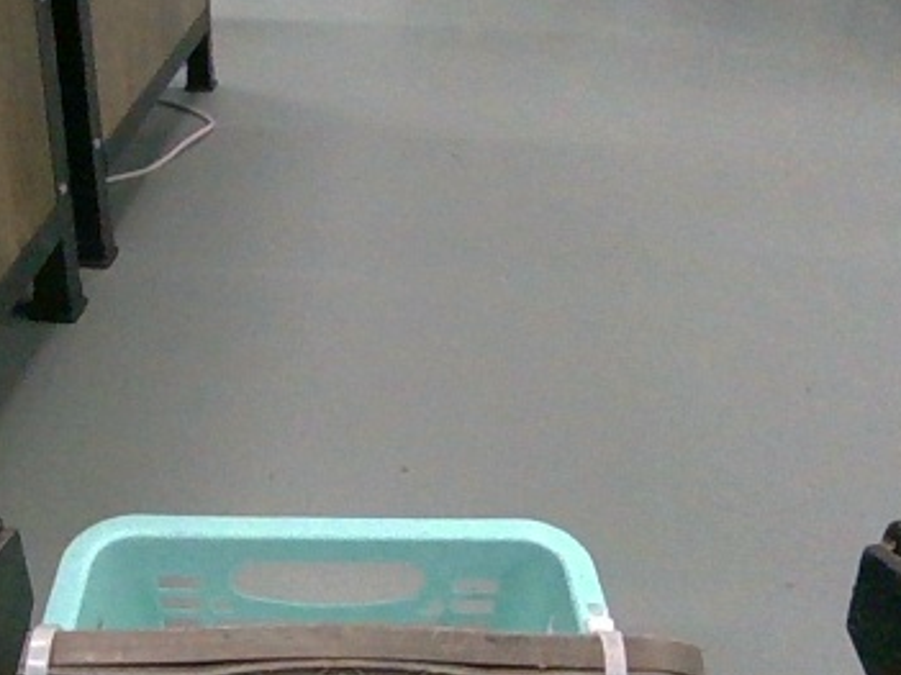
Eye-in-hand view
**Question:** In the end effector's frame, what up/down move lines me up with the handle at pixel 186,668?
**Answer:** down: 19.1 centimetres

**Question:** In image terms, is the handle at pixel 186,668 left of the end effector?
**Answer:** yes

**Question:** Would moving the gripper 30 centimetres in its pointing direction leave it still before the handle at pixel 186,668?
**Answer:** no

